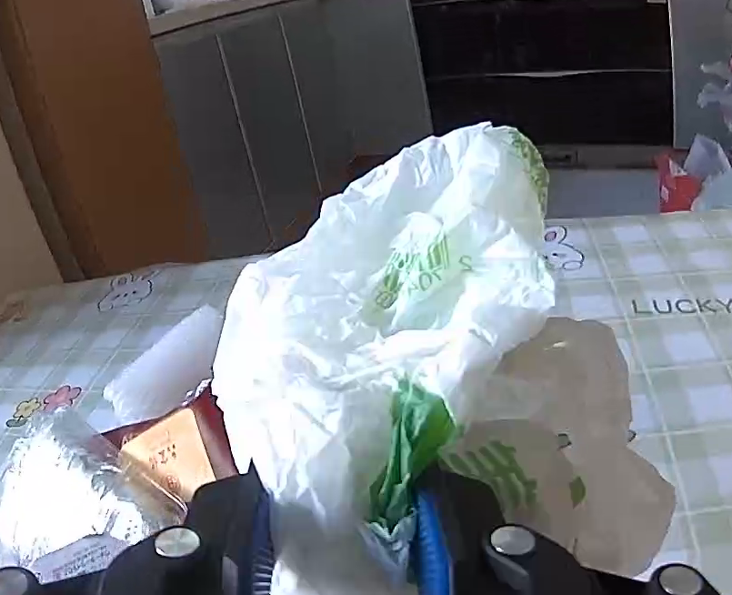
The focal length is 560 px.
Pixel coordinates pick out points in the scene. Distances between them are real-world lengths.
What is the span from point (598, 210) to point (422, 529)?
1707 millimetres

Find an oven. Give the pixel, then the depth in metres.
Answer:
(541, 35), 1.707 metres

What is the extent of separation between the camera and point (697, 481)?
0.881 feet

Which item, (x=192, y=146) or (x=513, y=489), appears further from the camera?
(x=192, y=146)

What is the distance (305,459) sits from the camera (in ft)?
0.324

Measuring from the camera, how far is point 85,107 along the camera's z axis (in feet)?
2.682

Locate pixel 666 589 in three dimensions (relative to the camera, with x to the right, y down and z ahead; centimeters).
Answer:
(4.3, 4.1, 6.3)

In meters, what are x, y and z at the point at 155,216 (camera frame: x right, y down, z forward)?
(-0.396, -0.154, 0.996)

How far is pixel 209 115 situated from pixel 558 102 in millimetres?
1218

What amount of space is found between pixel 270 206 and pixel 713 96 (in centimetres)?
130.6

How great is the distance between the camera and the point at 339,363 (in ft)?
0.363

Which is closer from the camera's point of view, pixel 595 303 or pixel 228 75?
pixel 595 303

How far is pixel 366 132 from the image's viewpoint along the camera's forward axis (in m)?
2.124

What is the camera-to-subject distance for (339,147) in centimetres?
204.4

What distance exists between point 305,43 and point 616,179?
1156 millimetres

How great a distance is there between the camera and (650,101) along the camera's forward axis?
169.7 centimetres

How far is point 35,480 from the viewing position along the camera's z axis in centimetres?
28.6

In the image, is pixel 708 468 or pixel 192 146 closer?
pixel 708 468
